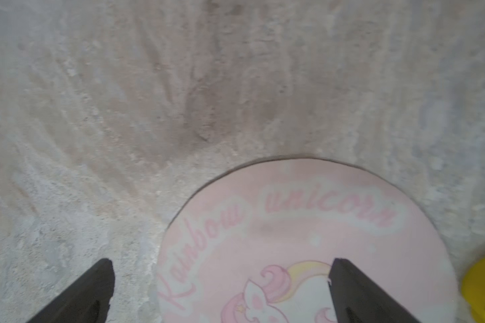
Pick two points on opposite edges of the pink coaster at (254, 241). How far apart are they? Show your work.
Physical size ≈ 16.3 cm
Edges: (162, 243), (442, 243)
Apparent size = 442 - 162 = 280 px
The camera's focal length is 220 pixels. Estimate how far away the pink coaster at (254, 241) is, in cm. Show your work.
Depth = focal length * physical size / apparent size = 220 * 16.3 / 280 = 12.8 cm
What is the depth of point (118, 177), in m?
0.15
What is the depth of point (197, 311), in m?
0.16
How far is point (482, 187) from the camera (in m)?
0.11
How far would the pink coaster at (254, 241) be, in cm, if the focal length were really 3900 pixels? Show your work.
Depth = focal length * physical size / apparent size = 3900 * 16.3 / 280 = 227.0 cm
